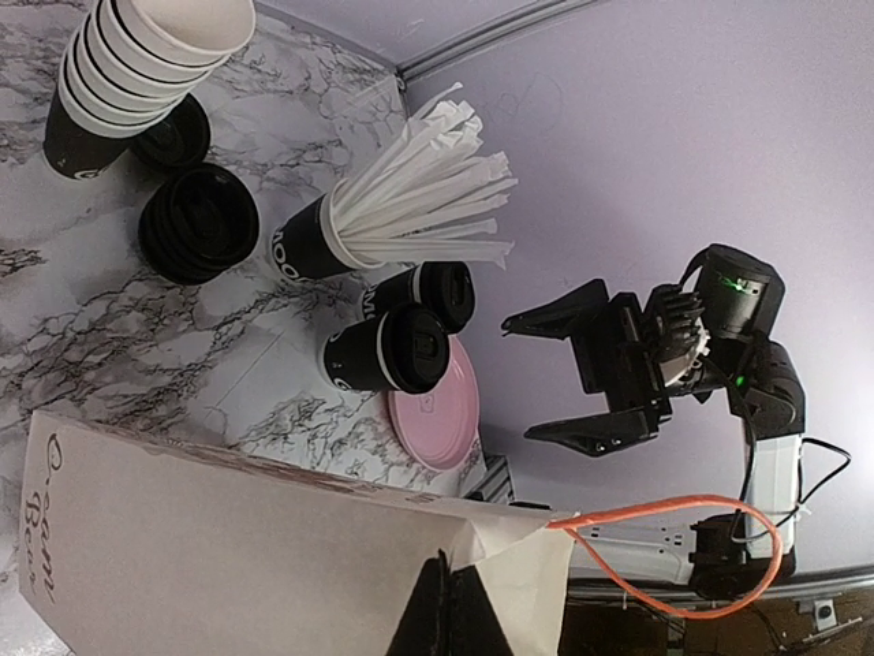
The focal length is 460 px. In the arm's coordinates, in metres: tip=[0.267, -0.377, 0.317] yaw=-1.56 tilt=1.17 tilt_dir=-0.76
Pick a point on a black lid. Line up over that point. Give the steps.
Black lid: pixel (444, 283)
Where the gripper would land: (367, 565)
Offset right in the image ≈ 0.286 m
Offset up in the image ≈ 0.216 m
Image right, in the arm's axes = (cos(yaw), sin(yaw)) = (cos(-1.56), sin(-1.56)) = (0.011, -1.000)
Image up, in the arm's axes = (-sin(yaw), cos(yaw)) = (1.000, 0.011)
Move = offset right · image right + offset up · image up = 0.286 · (0.011, -1.000) + 0.216 · (1.000, 0.011) = (0.219, -0.284) m
Goal = tip + move = (0.267, -0.377) + (0.219, -0.284) = (0.486, -0.661) m
Length of the move = √(0.219² + (-0.284)²) = 0.359 m
Already lined up (within 0.02 m)? 0.359 ≥ 0.02, so no
